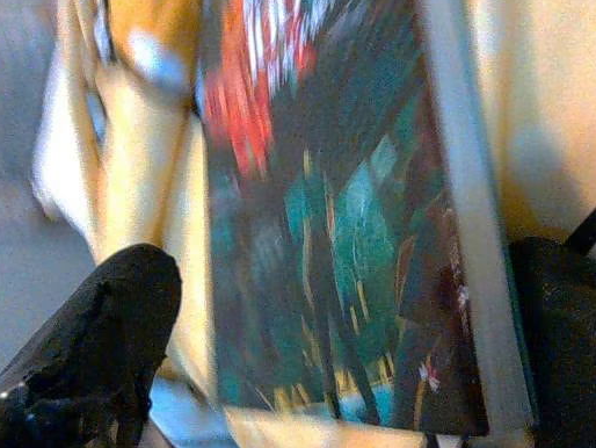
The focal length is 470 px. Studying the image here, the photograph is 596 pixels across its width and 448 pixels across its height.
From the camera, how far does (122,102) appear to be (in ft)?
0.786

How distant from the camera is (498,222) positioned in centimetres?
7.8

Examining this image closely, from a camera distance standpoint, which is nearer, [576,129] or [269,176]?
[576,129]

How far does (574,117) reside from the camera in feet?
0.287

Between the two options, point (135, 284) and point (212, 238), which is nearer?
point (135, 284)

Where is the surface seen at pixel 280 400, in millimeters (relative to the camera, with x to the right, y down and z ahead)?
(-6, 57, 151)

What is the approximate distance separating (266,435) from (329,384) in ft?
0.250

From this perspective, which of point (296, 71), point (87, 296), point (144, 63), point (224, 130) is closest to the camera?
point (87, 296)

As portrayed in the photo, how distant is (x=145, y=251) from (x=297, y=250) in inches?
1.95

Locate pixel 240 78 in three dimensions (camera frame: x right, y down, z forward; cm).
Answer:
(-2.2, -5.5, 17.9)

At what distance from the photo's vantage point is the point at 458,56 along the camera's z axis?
0.085 m

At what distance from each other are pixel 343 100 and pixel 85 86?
0.794ft

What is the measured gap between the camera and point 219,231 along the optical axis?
0.190 metres

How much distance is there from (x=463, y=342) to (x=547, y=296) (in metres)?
0.015

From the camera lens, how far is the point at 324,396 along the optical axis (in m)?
0.122

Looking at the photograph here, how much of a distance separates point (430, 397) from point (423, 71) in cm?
5.8

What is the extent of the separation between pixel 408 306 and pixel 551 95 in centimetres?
4.9

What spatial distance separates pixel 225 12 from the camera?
0.196 m

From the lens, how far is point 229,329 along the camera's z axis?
181 mm

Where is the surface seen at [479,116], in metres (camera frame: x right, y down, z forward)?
(0.032, -0.019, 0.082)

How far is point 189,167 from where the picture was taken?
0.228 m

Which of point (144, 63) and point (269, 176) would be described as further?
point (144, 63)

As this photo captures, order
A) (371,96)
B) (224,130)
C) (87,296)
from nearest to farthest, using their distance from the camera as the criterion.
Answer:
(87,296), (371,96), (224,130)
